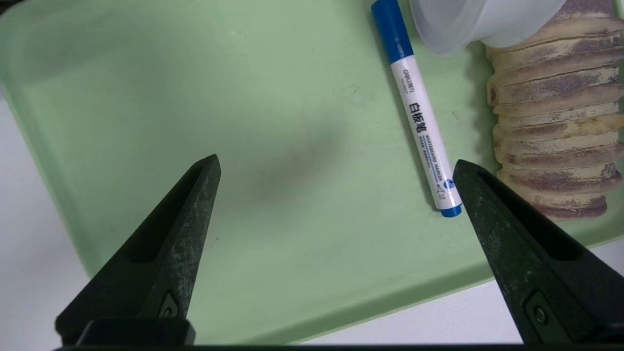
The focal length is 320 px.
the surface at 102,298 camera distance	6 centimetres.
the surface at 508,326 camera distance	23 centimetres.
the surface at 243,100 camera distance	21 centimetres.
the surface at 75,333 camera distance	6 centimetres.
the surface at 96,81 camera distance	21 centimetres.
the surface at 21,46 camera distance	20 centimetres.
